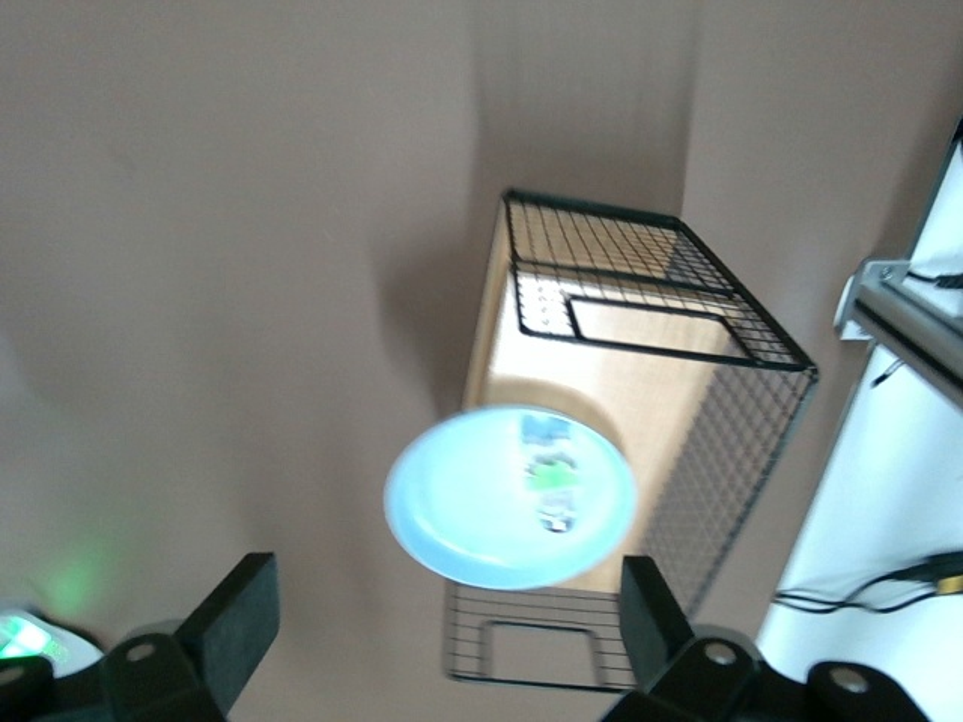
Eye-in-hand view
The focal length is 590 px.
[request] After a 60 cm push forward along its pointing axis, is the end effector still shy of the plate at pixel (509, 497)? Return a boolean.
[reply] False
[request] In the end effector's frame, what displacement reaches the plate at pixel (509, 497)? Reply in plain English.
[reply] In the end effector's own frame, reaching the plate at pixel (509, 497) takes a move of 1.1 in right, 2.6 in down and 11.4 in forward.
